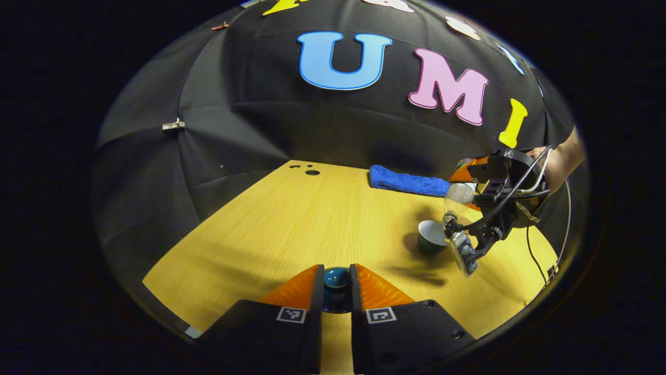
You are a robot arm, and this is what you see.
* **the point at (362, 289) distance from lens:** 9.5 cm.
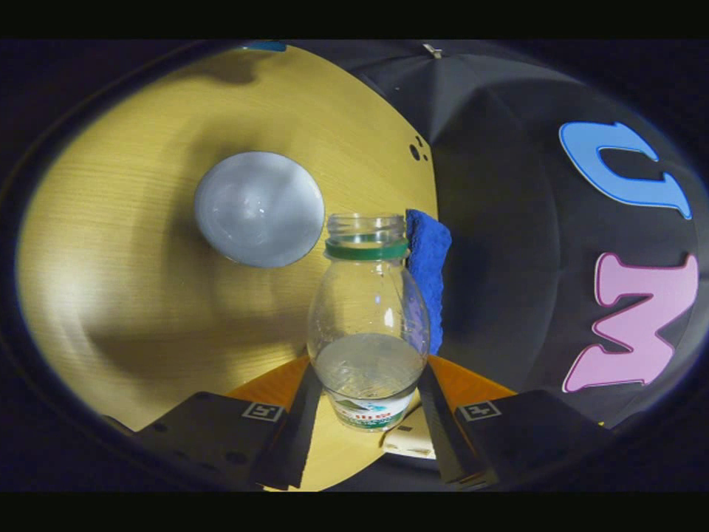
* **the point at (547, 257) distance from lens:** 30.6 cm.
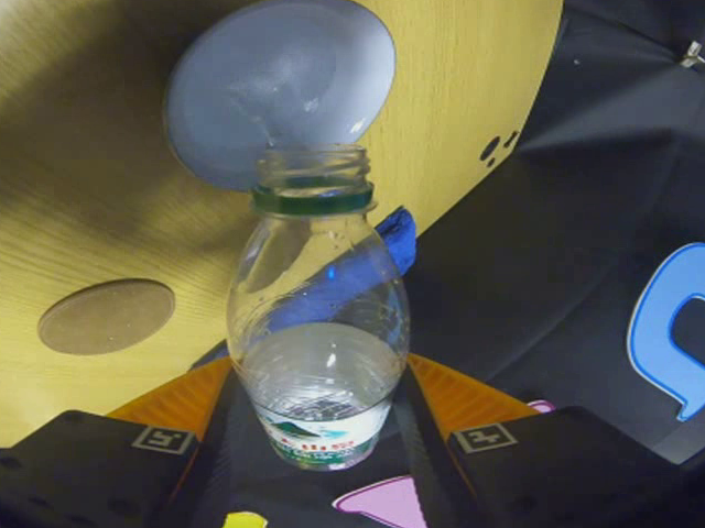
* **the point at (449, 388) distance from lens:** 11.4 cm.
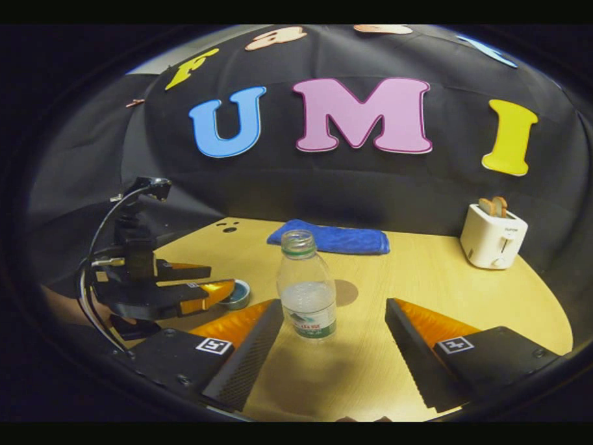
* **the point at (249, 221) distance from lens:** 77.6 cm.
